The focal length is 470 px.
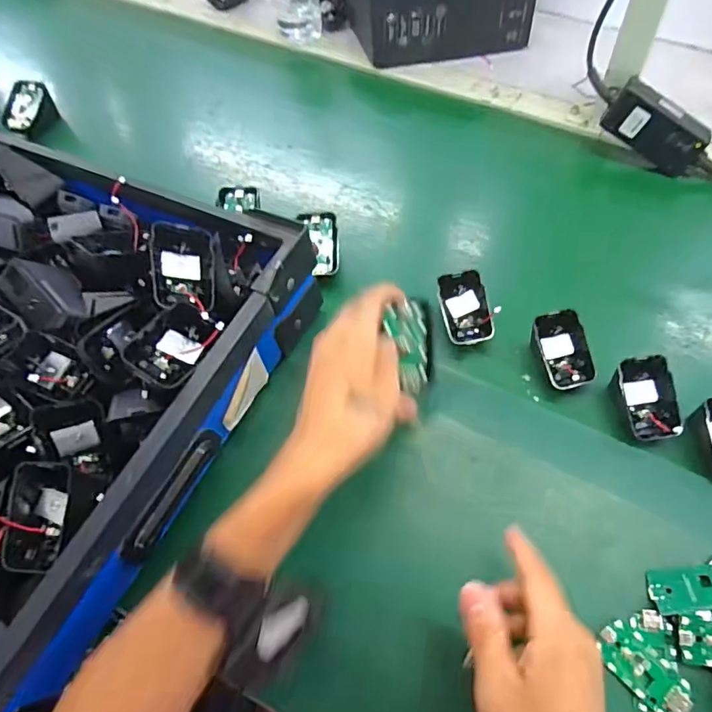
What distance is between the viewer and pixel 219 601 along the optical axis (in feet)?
0.907

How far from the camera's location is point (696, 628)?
0.280m

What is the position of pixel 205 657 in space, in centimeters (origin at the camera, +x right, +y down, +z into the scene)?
(-9.0, 18.5, 28.4)

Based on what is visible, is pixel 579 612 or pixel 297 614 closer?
pixel 297 614

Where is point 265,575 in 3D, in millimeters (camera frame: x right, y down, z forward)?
(-56, 140, 295)

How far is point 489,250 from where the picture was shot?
76.8cm

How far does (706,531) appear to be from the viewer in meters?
0.332

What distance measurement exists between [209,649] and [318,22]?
0.836 meters

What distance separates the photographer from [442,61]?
723 millimetres

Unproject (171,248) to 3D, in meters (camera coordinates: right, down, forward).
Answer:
(-0.141, -0.081, 0.404)

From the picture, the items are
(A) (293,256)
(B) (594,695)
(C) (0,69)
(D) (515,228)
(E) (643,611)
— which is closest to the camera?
(B) (594,695)

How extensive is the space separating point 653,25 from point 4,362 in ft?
2.243

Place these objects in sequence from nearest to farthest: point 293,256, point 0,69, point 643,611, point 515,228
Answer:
point 643,611, point 293,256, point 515,228, point 0,69

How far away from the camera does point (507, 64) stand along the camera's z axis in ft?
2.321

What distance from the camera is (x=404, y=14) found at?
672 millimetres

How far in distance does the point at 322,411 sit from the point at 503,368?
8.29 inches

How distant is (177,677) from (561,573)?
0.260 metres

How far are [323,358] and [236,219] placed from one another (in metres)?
0.174

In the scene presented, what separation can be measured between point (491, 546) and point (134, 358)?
29.0 cm

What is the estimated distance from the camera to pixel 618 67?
21.38 inches

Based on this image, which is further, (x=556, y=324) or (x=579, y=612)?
(x=556, y=324)

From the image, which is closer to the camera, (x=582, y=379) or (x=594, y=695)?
(x=594, y=695)

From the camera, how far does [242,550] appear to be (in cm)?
27.8
